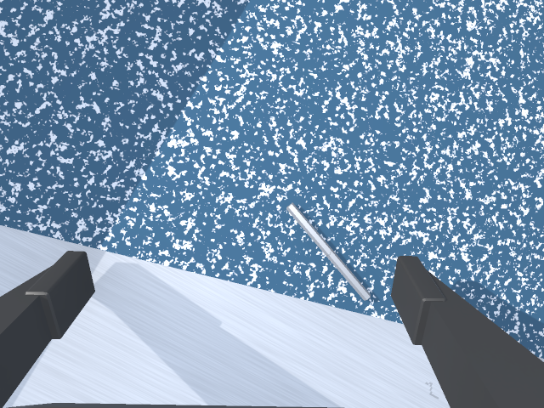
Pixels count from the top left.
the driver bit depth (meters) ... 0.132
TCP delta to point 263,33 (meters) ... right by 0.006, then up by 0.073, then forward by 0.045
remaining gripper advance to point 144,76 (meters) ... 0.033
point 198,277 along-axis offset from the fingertips (meters) ... 0.007
fingertip aim correction toward the driver bit (meters) ... right by 0.030, then up by 0.001
point 144,76 sideways correction (meters) ... left by 0.035
